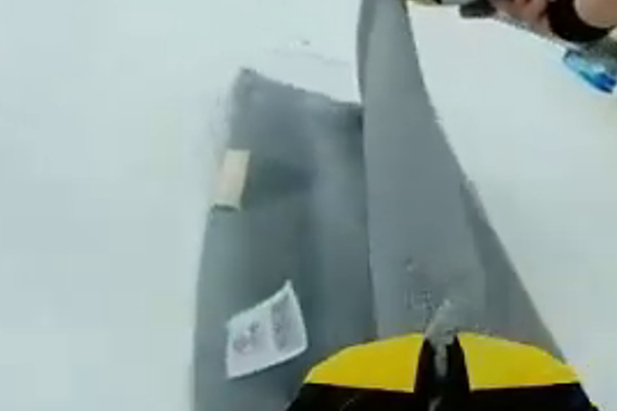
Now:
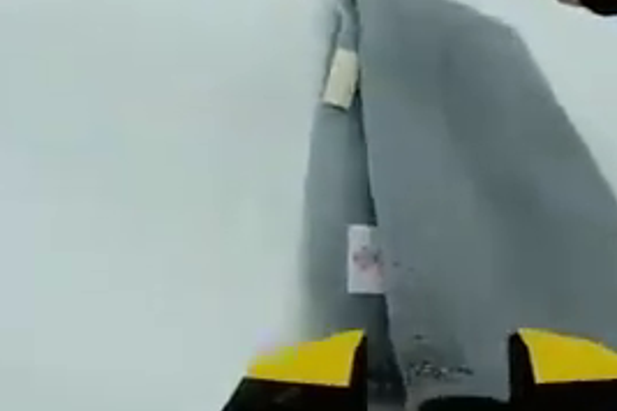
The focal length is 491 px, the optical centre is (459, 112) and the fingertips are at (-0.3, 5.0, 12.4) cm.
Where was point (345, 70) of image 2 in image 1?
[233, 168]
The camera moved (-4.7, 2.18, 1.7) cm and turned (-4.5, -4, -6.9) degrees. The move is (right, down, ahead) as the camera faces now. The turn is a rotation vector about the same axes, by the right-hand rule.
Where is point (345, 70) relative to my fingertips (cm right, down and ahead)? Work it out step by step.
Same point in image 1: (233, 168)
Lens distortion: too large to triangulate
Depth ~ 28.3 cm
Right of the camera ~ -6.7 cm
Down from the camera ~ -2.5 cm
Offset = (right, down, depth) - fingertips = (-6.7, -2.5, 28.3) - (-0.3, 5.0, 12.4) = (-6.4, -7.5, 15.9) cm
Between the fingers? no
